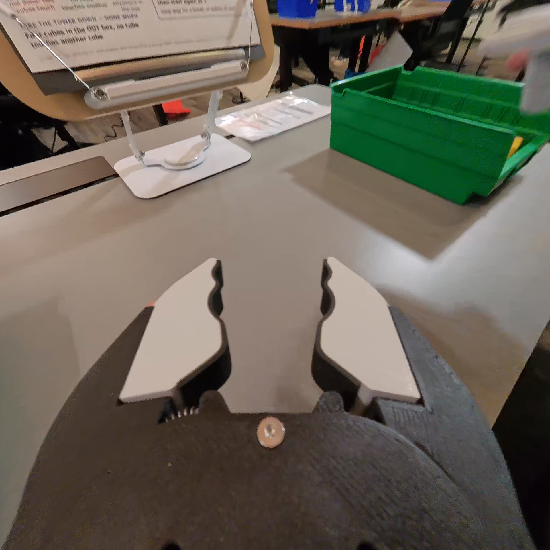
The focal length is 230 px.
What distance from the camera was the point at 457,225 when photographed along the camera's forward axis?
0.316m

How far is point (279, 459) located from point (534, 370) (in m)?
0.333

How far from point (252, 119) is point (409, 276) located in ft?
1.793

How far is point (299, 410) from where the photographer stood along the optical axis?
0.184 meters

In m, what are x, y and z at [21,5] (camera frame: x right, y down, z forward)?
(-0.233, -0.249, 0.213)

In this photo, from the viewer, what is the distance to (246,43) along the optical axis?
0.324 metres

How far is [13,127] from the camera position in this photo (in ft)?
4.767

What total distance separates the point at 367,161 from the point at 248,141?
0.257 m

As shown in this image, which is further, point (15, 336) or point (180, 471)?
point (15, 336)

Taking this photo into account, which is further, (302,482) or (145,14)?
(145,14)

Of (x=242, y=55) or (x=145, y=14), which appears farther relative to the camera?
(x=242, y=55)

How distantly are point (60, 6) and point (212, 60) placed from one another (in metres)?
0.152

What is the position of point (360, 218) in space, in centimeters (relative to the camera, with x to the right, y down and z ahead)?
(12.3, -8.0, 33.1)

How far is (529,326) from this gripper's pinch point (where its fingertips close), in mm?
266

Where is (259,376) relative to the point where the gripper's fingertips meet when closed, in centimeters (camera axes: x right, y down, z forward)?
(-1.2, 9.8, 5.7)

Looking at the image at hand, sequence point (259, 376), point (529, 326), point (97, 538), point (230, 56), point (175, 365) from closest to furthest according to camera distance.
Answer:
1. point (97, 538)
2. point (175, 365)
3. point (259, 376)
4. point (529, 326)
5. point (230, 56)

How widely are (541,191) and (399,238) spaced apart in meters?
0.273

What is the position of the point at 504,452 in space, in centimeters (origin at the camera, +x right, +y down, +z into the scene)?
(18.1, 14.0, 18.2)

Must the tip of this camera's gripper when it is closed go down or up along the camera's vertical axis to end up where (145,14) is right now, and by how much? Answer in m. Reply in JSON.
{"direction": "up", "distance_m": 0.282}

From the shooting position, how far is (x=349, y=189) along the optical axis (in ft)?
1.241

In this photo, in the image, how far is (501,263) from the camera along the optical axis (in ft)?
0.896

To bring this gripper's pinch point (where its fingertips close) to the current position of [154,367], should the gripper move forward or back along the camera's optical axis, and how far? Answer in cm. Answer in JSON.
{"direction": "back", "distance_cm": 7.7}

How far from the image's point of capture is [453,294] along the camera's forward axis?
248mm

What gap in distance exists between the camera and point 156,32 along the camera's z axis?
267mm

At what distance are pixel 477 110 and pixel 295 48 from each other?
2.450 metres

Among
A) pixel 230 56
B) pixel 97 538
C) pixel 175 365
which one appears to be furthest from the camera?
pixel 230 56

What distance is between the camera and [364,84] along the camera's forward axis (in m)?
0.438
